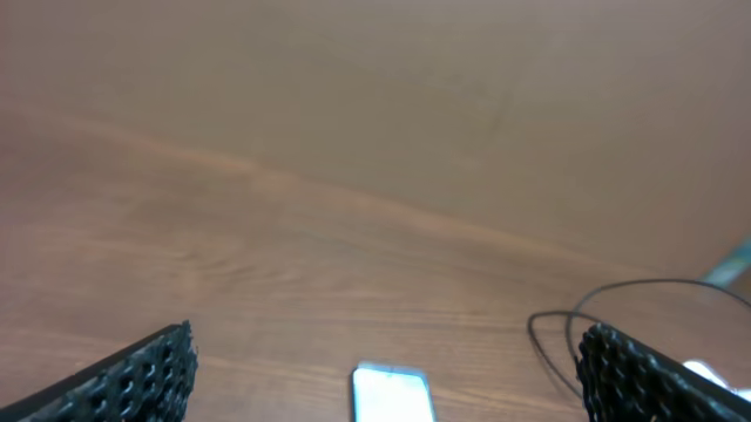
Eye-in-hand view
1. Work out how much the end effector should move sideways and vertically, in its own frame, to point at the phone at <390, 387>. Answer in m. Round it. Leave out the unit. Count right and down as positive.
0.01, 0.23
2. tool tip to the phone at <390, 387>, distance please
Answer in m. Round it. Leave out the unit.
0.28
